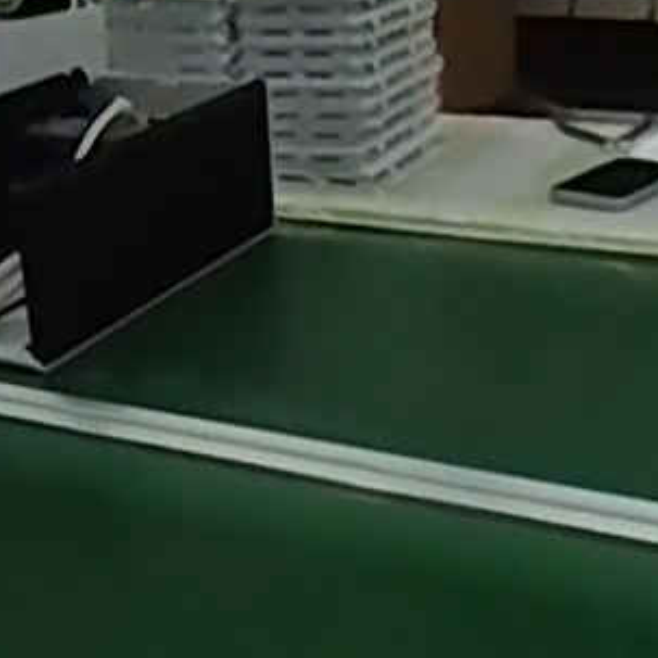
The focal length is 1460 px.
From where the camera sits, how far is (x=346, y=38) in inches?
52.04

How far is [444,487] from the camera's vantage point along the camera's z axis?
0.885 m

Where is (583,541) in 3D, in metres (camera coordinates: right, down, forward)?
(0.144, 0.121, 0.836)

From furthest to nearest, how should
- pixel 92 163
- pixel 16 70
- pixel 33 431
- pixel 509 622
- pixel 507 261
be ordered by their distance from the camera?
1. pixel 16 70
2. pixel 507 261
3. pixel 92 163
4. pixel 33 431
5. pixel 509 622

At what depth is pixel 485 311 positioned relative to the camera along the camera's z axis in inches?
54.43

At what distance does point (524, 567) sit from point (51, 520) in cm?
34.9

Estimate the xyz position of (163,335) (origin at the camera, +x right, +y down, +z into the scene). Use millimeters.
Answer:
(-132, 5, 1159)

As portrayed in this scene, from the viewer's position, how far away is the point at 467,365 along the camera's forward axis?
140.0cm

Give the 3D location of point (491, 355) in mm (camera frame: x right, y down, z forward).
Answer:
(155, 25, 1403)

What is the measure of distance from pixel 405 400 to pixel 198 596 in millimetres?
483

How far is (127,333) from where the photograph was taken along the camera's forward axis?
43.88 inches

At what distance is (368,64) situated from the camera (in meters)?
1.343

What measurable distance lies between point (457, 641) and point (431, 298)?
54.6 cm

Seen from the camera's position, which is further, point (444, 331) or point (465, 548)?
point (444, 331)

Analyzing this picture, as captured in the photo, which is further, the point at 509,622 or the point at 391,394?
the point at 391,394

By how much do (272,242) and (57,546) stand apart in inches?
14.69

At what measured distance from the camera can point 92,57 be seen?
1.659 metres

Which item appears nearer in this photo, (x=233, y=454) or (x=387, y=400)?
(x=233, y=454)

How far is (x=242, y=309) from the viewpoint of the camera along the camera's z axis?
124.4 centimetres

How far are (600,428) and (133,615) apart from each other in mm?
619

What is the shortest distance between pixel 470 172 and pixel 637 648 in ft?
2.210

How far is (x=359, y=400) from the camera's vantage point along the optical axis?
4.472 ft

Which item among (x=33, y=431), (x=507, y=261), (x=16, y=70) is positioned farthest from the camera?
(x=16, y=70)
